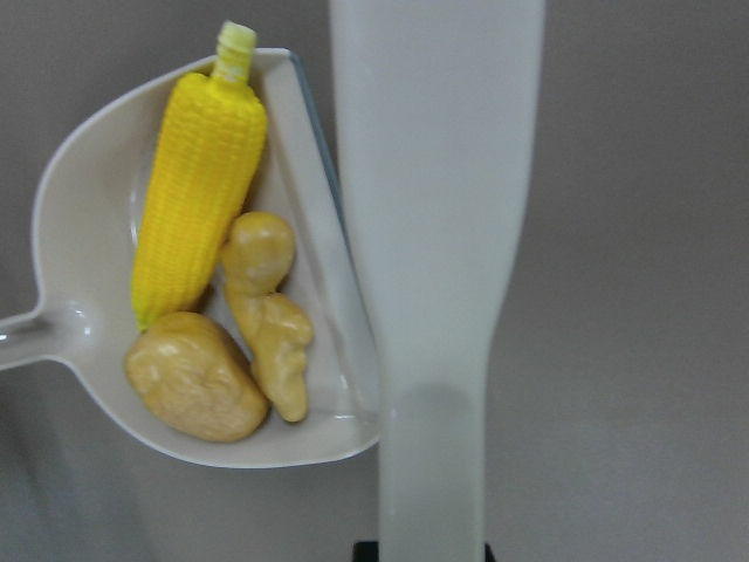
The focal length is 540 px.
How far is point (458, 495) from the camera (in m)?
0.145
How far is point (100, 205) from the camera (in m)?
0.343
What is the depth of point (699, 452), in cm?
35.8
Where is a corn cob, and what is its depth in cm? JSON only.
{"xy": [212, 135], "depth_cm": 27.7}
